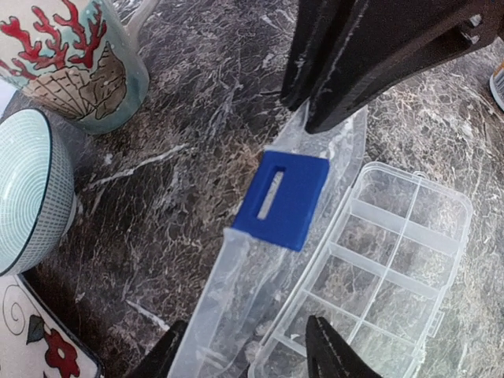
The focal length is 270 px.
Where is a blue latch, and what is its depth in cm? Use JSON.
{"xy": [280, 224], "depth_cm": 6.4}
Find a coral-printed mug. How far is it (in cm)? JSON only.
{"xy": [68, 55], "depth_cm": 11.1}
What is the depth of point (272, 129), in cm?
16.5
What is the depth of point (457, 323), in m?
0.11
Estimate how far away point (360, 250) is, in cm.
13.6
